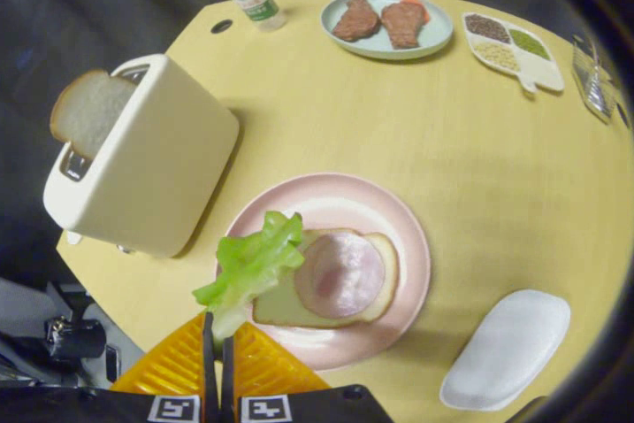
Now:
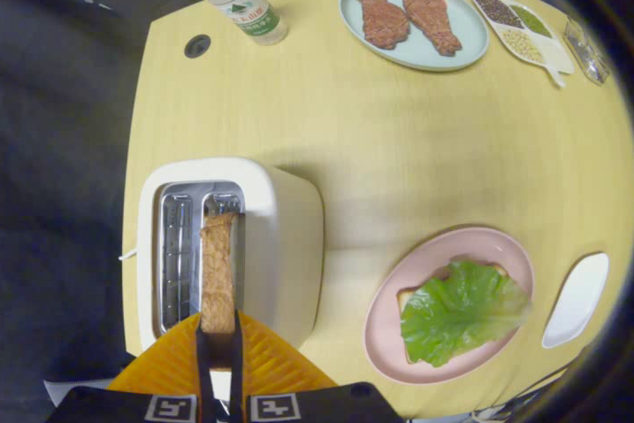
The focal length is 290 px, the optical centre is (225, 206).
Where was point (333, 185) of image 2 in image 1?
[253, 128]
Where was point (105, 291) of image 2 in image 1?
hidden
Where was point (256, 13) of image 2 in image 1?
[254, 2]
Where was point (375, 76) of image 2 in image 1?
[328, 59]
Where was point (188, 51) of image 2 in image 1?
[214, 29]
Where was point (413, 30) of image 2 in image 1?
[381, 30]
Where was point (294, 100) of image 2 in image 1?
[259, 69]
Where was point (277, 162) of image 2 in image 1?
[228, 105]
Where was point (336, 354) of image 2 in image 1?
[192, 278]
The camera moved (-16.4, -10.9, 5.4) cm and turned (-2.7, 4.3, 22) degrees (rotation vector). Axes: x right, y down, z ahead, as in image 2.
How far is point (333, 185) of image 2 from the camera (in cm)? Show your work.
Same point in image 1: (253, 128)
Lens distortion: too large to triangulate
Estimated depth: about 31.4 cm
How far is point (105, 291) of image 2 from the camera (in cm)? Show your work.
Same point in image 1: hidden, so can't triangulate
Estimated depth: about 72.5 cm
